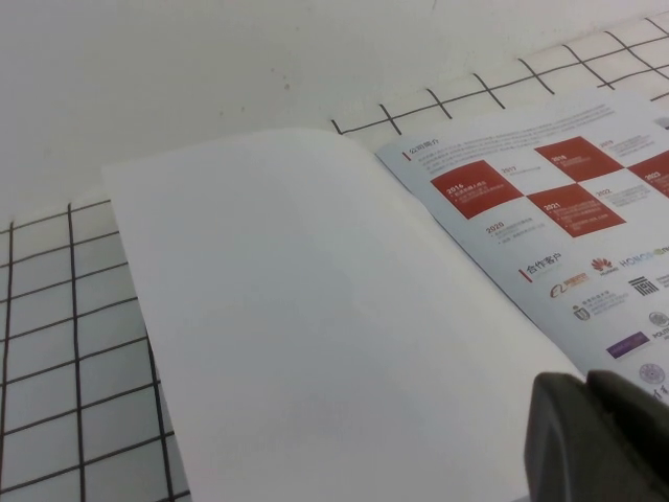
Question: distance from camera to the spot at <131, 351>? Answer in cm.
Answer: 45.1 cm

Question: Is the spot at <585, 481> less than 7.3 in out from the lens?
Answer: yes

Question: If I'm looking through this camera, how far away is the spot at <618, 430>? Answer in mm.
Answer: 89 mm

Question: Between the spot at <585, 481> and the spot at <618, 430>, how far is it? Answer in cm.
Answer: 1.5 cm

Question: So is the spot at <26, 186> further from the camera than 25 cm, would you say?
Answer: yes

